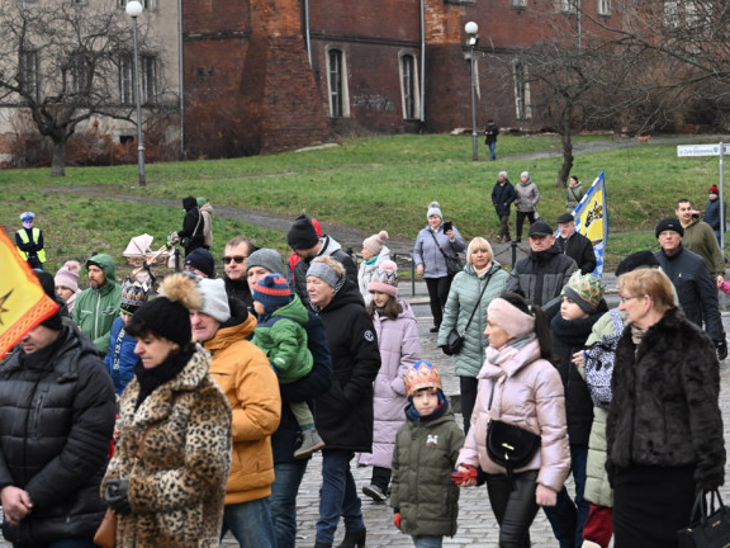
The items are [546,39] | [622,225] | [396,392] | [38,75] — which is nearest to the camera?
[396,392]

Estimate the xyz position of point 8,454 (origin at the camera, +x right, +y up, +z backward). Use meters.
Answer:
(-1.54, -0.78, -7.22)

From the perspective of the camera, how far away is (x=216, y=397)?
652cm

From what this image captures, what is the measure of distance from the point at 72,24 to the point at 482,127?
20296mm

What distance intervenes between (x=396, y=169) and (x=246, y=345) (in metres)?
43.1

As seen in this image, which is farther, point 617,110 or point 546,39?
point 546,39

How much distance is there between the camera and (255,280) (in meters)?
9.24

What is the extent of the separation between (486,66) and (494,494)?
63.2 metres

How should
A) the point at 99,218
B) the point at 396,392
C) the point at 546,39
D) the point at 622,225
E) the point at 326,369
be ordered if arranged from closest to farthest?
the point at 326,369 < the point at 396,392 < the point at 99,218 < the point at 622,225 < the point at 546,39

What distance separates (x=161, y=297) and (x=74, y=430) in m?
0.93

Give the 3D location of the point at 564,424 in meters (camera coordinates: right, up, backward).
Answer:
(1.00, -0.75, -8.28)

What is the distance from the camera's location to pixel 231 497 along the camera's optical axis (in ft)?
25.6

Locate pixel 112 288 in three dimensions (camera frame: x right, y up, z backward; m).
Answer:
(-1.87, -0.11, -12.35)

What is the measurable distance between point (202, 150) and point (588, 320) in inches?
2031

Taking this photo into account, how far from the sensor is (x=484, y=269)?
43.0 ft

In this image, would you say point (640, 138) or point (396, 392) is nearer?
point (396, 392)

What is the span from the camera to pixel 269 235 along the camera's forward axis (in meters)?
36.6

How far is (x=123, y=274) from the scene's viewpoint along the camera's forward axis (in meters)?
31.6

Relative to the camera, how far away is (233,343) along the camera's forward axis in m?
7.87

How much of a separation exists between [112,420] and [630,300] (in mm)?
2473

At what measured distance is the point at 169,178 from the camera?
1872 inches

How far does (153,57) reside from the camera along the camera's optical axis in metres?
60.6
